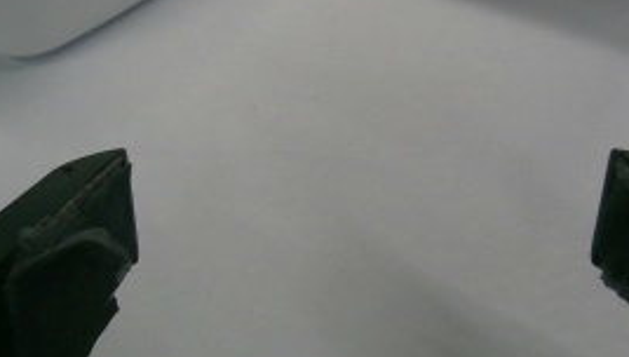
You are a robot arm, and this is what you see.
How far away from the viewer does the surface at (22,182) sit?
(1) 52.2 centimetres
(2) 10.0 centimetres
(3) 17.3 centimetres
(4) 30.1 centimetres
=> (3) 17.3 centimetres
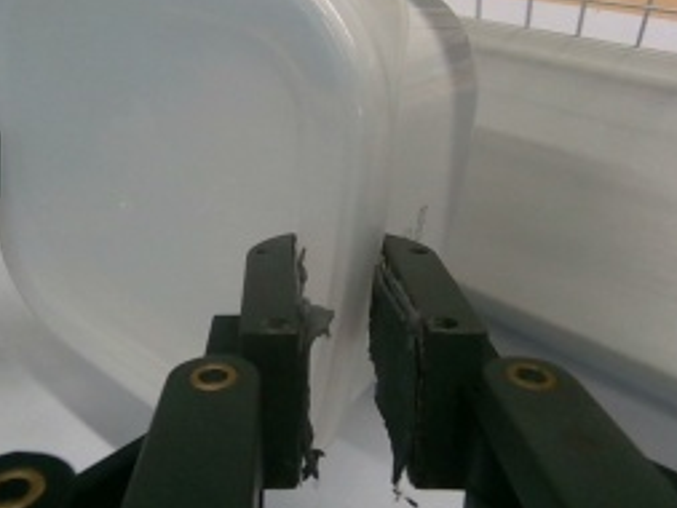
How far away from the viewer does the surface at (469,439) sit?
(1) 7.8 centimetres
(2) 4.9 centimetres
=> (1) 7.8 centimetres
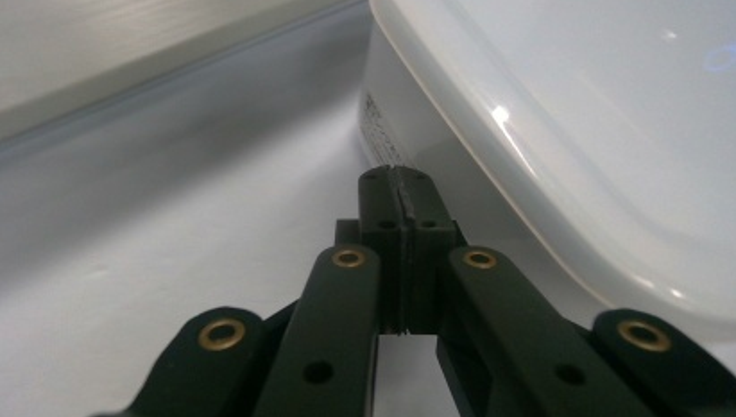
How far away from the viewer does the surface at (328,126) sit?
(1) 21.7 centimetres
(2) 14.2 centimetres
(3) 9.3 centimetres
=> (2) 14.2 centimetres
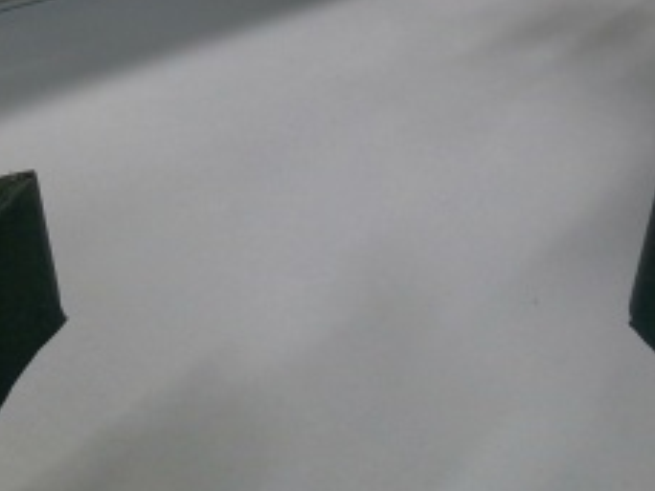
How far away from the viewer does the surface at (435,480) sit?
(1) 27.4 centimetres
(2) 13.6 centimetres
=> (2) 13.6 centimetres
